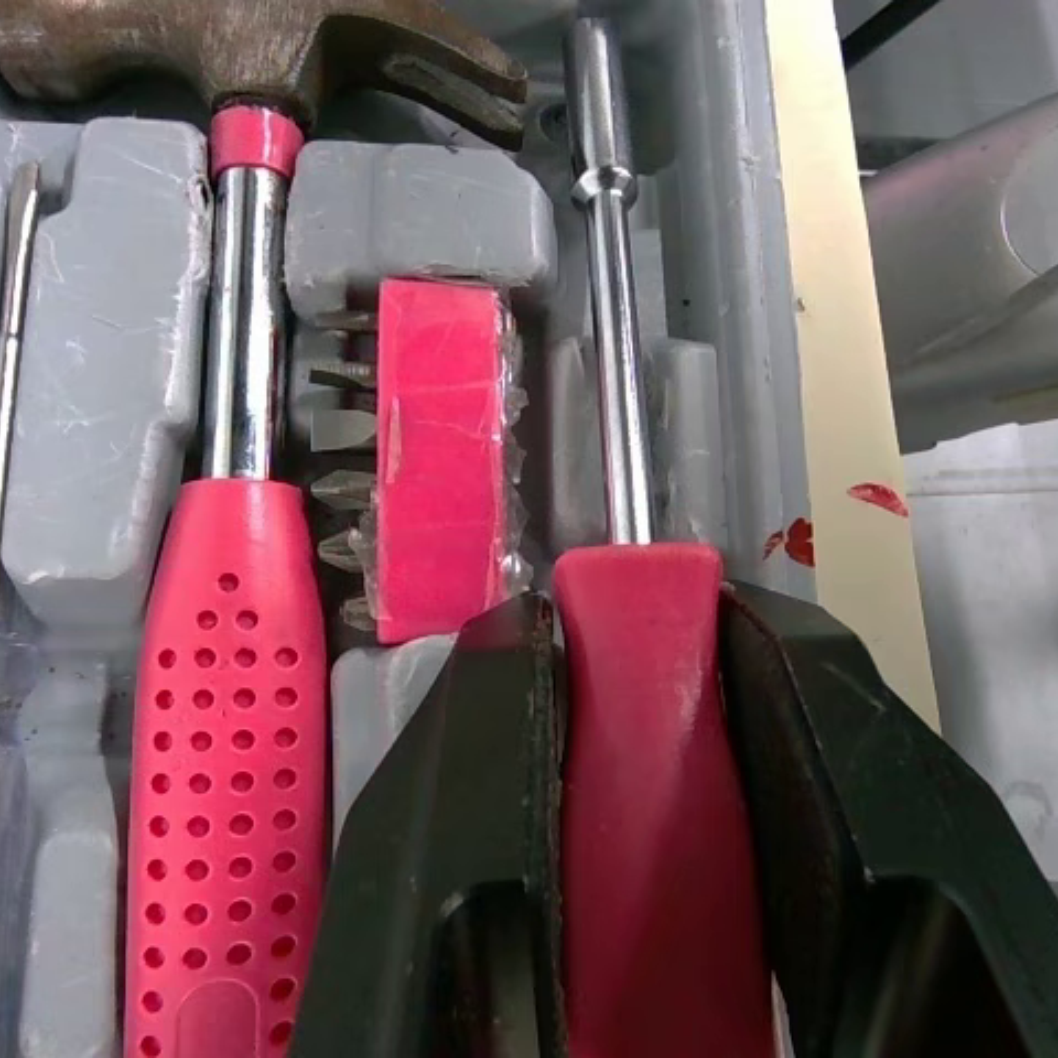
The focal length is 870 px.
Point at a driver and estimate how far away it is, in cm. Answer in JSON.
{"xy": [640, 772], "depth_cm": 8.1}
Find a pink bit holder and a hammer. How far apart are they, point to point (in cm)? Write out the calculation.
Pink bit holder: pixel (446, 472), depth ≈ 10.7 cm
Hammer: pixel (232, 664), depth ≈ 9.8 cm
Offset in the image plane ≈ 3.2 cm
Depth offset = 10.7 − 9.8 = 0.9 cm
Distance = √(offset in the image plane² + depth offset²) = √(3.2² + 0.9²) = 3.3 cm
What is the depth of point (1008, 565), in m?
0.970
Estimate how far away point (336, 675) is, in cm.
10.4
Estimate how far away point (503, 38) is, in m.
0.128
